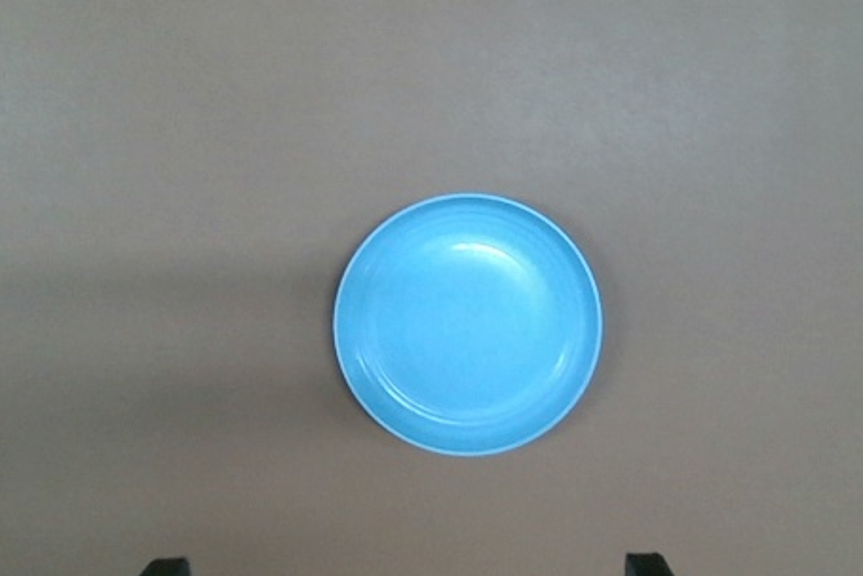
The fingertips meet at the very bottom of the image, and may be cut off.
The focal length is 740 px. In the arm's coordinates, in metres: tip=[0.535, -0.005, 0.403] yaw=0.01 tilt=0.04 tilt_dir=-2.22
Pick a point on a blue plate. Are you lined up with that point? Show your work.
Blue plate: pixel (468, 324)
Where the gripper would land: (452, 297)
Error right in the image ≈ 0.012 m
Error up in the image ≈ -0.021 m
Image right, in the arm's axes = (cos(yaw), sin(yaw)) = (cos(0.01), sin(0.01)) = (1.000, 0.010)
Image up, in the arm's axes = (-sin(yaw), cos(yaw)) = (-0.010, 1.000)
Move = error right × image right + error up × image up = 0.012 × (1.000, 0.010) + (-0.021) × (-0.010, 1.000) = (0.012, -0.021) m
New position = tip + move = (0.535, -0.005) + (0.012, -0.021) = (0.547, -0.026) m
Length of the move = √(0.012² + (-0.021)²) = 0.024 m
Lined up (within 0.02 m)? 0.024 ≥ 0.02, so no
